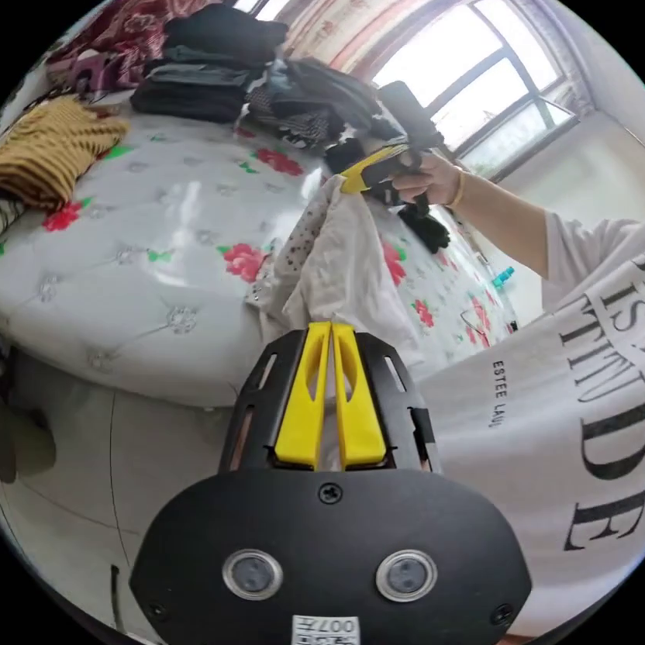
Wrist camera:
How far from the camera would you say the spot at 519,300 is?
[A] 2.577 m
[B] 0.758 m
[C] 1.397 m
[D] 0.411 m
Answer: C
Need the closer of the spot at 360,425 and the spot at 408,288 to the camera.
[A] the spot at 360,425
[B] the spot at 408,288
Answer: A
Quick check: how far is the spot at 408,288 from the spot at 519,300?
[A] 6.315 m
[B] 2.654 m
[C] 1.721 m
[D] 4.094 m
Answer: C
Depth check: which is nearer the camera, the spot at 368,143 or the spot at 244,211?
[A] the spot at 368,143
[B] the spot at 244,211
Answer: B
